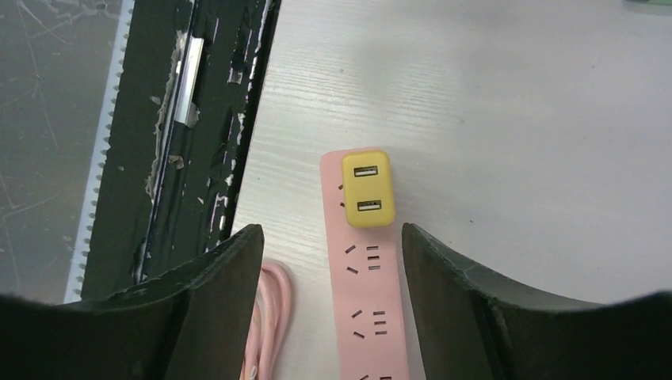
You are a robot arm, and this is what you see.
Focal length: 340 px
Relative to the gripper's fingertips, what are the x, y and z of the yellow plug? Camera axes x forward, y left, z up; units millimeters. (29, -17, 30)
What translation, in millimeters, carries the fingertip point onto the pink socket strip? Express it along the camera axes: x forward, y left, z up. (71, -20, -19)
